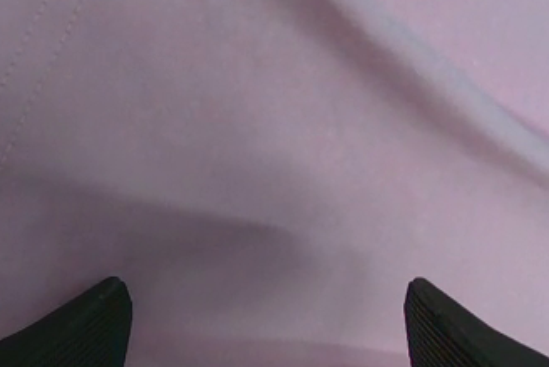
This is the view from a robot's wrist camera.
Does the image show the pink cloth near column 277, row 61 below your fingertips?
No.

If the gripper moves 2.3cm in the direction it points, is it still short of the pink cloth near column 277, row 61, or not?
Yes.

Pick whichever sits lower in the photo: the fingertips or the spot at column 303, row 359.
The spot at column 303, row 359.

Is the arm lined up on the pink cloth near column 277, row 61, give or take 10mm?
No.

